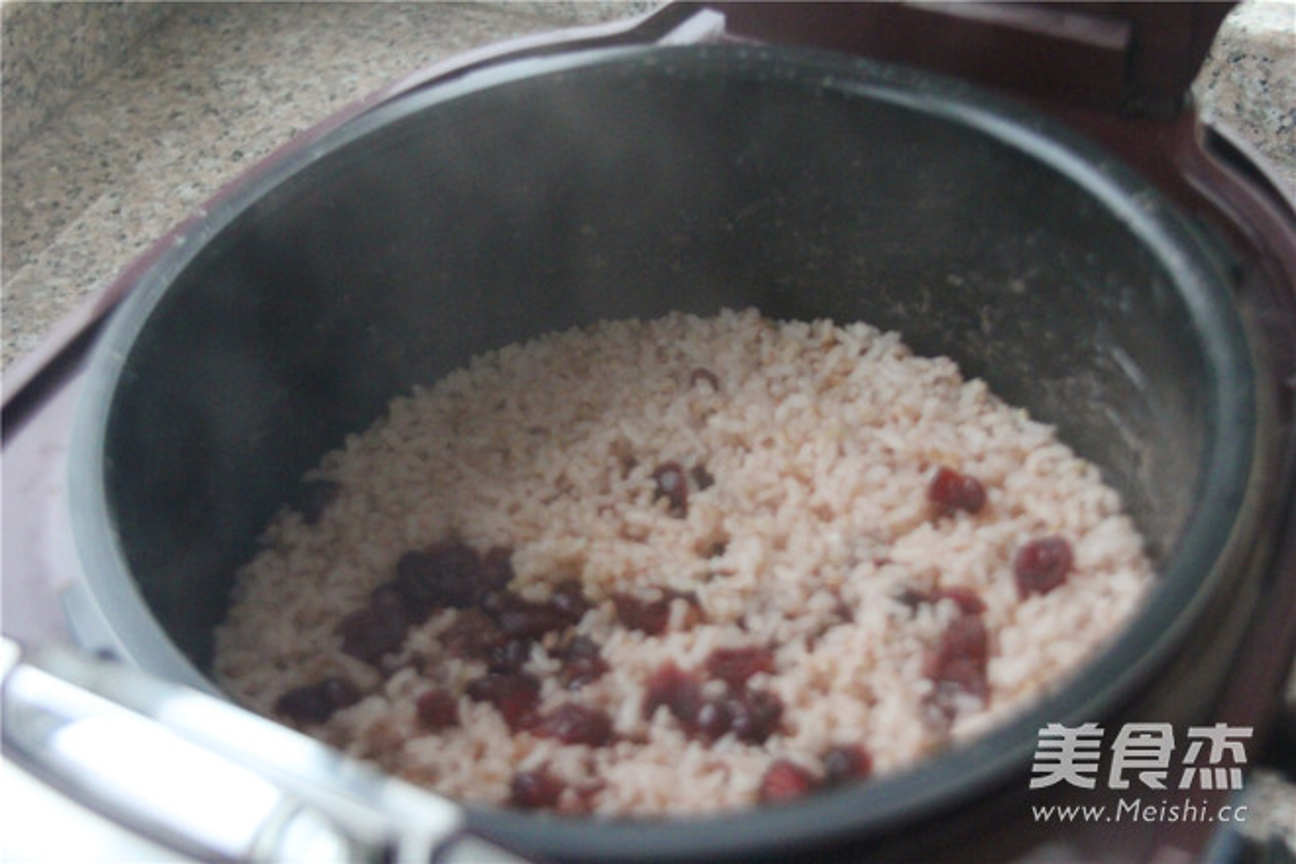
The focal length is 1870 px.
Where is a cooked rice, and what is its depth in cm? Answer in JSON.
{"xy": [766, 523], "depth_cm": 40.8}
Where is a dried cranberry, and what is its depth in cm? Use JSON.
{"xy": [317, 700], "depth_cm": 37.9}
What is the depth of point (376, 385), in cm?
44.3
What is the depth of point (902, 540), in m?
0.40
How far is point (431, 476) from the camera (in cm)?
43.0
